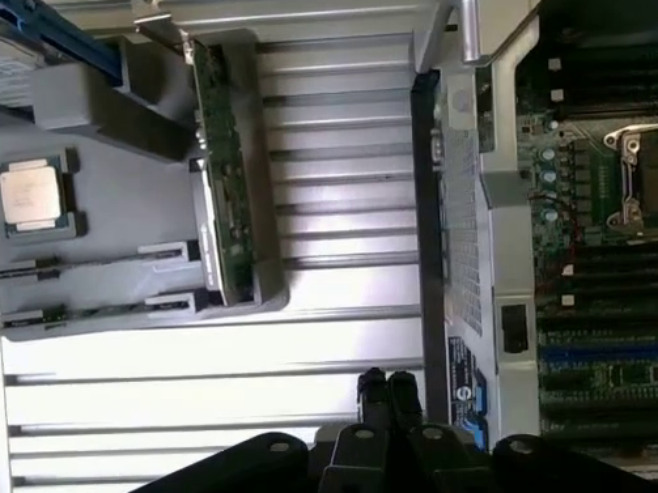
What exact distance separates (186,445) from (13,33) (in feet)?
0.95

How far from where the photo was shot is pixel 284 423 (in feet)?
1.25

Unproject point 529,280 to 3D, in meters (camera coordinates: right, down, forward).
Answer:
(0.081, 0.014, 0.205)

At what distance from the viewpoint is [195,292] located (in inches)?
14.40

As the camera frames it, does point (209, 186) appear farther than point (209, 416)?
No

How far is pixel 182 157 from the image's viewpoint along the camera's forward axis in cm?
37.4

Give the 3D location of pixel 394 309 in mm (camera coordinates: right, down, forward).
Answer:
(47, 45, 371)

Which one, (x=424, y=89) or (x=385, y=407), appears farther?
(x=424, y=89)

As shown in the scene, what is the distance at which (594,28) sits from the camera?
1.045 ft

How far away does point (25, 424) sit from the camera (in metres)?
0.40

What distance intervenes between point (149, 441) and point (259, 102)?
266 millimetres

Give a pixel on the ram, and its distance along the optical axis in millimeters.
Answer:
(224,177), 319 millimeters

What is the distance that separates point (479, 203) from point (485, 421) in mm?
99

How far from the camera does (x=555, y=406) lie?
0.35 m

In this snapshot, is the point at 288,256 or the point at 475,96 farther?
the point at 288,256

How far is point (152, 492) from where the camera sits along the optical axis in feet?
0.28

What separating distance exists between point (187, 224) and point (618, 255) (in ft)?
0.99

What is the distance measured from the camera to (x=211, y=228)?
302 mm
